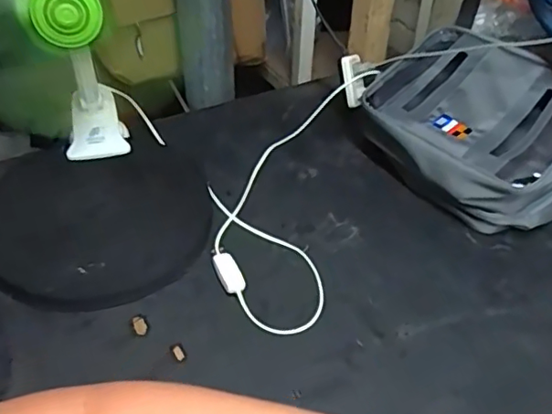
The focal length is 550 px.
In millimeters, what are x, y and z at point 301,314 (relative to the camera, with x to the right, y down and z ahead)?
(28, 119, 612)

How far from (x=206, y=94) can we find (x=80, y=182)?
55.4cm

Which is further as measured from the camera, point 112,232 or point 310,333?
point 112,232

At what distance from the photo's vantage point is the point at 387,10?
123.6 cm

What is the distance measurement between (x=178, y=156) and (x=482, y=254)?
1.399 ft

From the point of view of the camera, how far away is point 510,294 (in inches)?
26.07

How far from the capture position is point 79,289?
614 mm

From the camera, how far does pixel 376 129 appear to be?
0.855 m

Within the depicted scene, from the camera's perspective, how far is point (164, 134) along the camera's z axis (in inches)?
32.17

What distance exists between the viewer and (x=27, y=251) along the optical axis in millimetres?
649

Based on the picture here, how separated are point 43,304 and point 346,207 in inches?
15.68

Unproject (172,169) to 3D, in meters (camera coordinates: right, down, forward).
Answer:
(-0.141, -0.051, 0.754)

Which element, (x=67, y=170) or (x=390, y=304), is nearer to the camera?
(x=390, y=304)

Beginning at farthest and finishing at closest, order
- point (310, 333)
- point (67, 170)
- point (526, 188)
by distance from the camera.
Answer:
point (67, 170), point (526, 188), point (310, 333)

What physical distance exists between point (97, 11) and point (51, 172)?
24.9 centimetres

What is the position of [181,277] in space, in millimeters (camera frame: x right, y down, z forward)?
(-110, 82, 646)

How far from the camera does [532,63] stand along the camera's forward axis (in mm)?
769

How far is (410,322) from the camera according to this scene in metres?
0.621

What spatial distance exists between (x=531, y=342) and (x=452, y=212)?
0.198m

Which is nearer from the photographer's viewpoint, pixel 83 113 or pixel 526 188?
pixel 526 188

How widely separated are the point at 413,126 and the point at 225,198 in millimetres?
274

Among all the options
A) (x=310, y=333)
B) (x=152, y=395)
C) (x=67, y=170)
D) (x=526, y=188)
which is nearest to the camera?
(x=152, y=395)

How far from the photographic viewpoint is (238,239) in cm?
70.2
